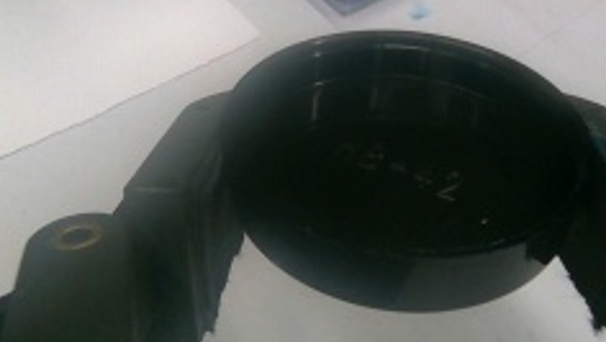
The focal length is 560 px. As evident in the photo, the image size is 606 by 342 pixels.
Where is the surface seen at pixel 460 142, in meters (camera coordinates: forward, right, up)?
(0.110, 0.032, 0.006)

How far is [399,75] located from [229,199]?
0.173 ft

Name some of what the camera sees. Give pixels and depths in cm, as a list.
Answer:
- black cap [401,183]: 10.0 cm

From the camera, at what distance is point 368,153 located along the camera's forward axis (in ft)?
0.354

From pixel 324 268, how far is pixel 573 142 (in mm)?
46

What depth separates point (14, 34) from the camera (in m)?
0.224

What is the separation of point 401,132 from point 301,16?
0.148 m

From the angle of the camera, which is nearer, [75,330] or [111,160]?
[75,330]

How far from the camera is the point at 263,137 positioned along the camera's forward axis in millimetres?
105

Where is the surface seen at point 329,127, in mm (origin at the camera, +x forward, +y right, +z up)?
(117, 6, 9)

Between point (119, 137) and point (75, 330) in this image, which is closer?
point (75, 330)

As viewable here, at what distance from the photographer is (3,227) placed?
182 millimetres

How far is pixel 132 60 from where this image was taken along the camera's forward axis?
8.79 inches

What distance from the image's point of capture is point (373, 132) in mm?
114

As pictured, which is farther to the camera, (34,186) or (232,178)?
(34,186)

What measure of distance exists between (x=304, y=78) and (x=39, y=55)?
0.149 metres

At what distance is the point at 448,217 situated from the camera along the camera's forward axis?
0.308 ft

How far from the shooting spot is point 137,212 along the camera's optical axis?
7.2 cm
